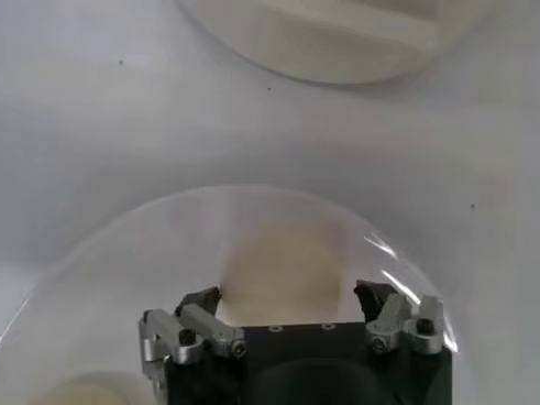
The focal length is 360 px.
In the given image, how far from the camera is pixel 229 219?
0.250m

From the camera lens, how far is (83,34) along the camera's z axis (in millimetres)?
266

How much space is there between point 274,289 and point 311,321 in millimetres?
35

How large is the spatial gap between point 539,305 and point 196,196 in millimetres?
288

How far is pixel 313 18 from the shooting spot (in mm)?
286

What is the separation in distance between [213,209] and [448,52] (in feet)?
0.796

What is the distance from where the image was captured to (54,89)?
25.8 cm

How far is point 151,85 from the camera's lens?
0.269m

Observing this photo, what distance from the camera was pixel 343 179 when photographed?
0.282 meters

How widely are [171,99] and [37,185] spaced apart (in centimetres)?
11.0

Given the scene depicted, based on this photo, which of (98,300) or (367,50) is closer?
(98,300)

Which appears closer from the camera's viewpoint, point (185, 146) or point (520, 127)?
point (185, 146)

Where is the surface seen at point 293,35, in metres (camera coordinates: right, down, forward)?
(0.018, -0.129, 0.282)

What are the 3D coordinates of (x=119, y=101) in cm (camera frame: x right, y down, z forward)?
(-11.0, -7.3, 26.4)

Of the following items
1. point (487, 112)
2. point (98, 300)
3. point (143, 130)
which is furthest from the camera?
point (487, 112)

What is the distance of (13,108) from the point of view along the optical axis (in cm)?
25.1

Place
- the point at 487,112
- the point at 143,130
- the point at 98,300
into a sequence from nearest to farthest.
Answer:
1. the point at 98,300
2. the point at 143,130
3. the point at 487,112

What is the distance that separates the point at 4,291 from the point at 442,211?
12.65 inches

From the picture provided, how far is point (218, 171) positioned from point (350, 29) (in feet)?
0.508

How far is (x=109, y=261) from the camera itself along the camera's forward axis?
23.6 centimetres

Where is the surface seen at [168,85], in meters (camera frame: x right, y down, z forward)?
(-0.076, -0.087, 0.271)

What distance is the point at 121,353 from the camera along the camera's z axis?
0.770 ft
